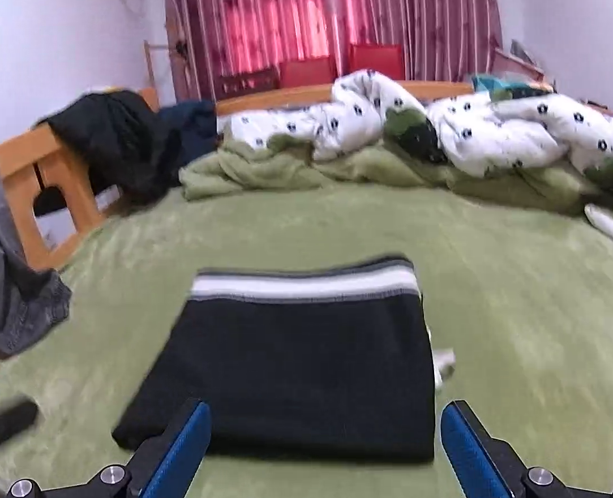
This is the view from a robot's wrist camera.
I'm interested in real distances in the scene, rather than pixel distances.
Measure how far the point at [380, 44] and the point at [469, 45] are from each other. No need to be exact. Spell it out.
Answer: Six hundred eighty-three millimetres.
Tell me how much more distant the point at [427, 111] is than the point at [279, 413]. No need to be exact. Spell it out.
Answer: Five hundred forty-seven millimetres.
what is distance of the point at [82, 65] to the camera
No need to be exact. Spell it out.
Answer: One thousand four hundred fifty-three millimetres.
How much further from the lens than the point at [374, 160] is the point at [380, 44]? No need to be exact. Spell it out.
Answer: One thousand one hundred eighty millimetres.
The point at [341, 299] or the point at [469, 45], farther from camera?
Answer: The point at [469, 45].
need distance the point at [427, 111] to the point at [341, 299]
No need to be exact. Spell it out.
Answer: Six hundred seventy-seven millimetres.
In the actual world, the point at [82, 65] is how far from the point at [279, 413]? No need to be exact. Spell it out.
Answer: Two thousand eighty-one millimetres.
